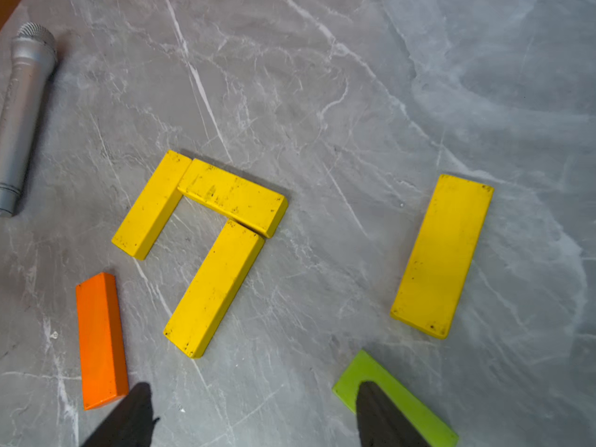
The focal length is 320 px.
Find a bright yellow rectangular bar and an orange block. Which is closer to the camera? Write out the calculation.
Bright yellow rectangular bar: pixel (153, 208), depth ≈ 26.4 cm
Orange block: pixel (103, 362), depth ≈ 23.1 cm
Depths: 23.1 < 26.4
Closer to the camera: orange block
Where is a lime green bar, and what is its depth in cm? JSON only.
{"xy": [365, 370], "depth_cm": 17.8}
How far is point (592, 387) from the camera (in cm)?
15.7
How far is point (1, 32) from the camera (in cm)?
50.7
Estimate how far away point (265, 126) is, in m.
0.276
